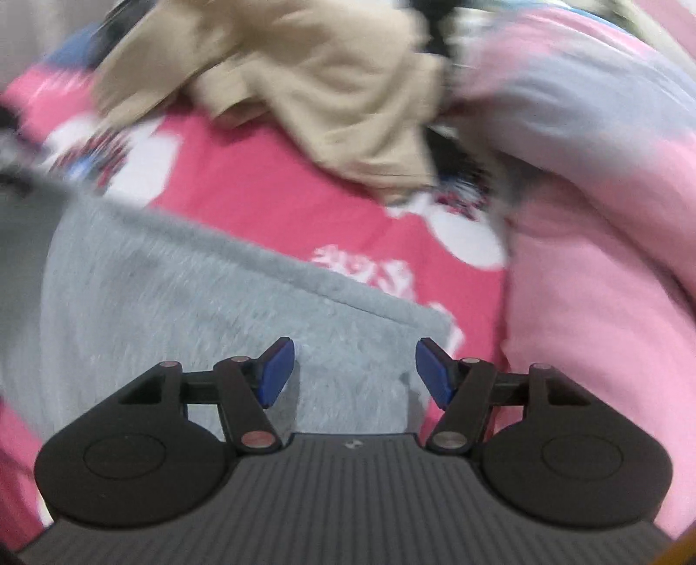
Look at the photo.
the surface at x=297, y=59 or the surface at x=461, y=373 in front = surface at x=461, y=373
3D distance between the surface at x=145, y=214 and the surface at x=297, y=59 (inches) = 7.2
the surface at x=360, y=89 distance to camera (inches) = 9.4
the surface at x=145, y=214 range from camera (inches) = 7.4
